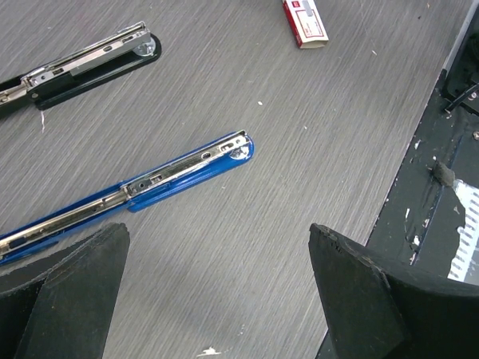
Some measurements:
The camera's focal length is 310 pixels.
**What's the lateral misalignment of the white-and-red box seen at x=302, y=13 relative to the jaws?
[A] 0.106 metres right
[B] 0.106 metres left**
[A]

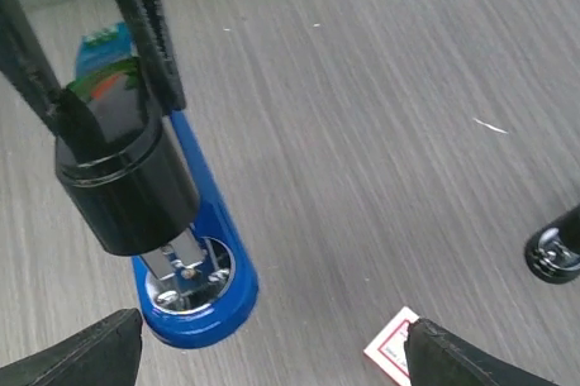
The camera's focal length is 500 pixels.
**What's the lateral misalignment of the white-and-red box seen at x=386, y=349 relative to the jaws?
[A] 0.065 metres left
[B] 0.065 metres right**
[B]

